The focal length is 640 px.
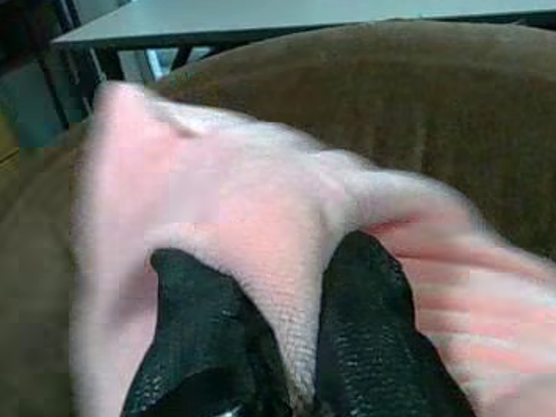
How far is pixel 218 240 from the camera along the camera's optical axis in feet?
0.247

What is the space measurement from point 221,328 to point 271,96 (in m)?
0.632

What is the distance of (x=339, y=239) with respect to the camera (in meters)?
0.080

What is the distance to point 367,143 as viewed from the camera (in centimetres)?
62.9

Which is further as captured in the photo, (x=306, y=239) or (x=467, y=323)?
(x=467, y=323)

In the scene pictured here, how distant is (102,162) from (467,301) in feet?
0.293

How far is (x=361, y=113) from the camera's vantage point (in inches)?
25.01

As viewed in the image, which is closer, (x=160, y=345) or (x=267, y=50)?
(x=160, y=345)

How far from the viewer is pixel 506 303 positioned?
0.112 metres

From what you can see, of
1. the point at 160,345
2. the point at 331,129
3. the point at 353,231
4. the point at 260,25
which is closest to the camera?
the point at 160,345

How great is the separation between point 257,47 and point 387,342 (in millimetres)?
700

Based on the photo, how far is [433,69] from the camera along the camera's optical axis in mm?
609

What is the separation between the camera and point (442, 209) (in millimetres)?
126

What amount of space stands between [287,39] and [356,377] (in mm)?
699

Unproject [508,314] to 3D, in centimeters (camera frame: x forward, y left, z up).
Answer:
(10.9, -3.8, -1.7)

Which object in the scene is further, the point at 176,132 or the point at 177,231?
the point at 176,132

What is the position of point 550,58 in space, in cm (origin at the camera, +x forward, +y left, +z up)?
(56.5, -23.3, 12.9)

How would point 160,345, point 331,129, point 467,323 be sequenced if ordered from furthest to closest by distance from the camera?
1. point 331,129
2. point 467,323
3. point 160,345

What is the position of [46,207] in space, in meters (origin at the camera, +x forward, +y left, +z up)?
(0.691, 0.260, 0.000)

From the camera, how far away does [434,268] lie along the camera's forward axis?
0.397 ft

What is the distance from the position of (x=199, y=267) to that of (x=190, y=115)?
0.097 metres

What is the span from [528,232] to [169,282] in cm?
51.0

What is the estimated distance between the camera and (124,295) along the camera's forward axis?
0.108 meters
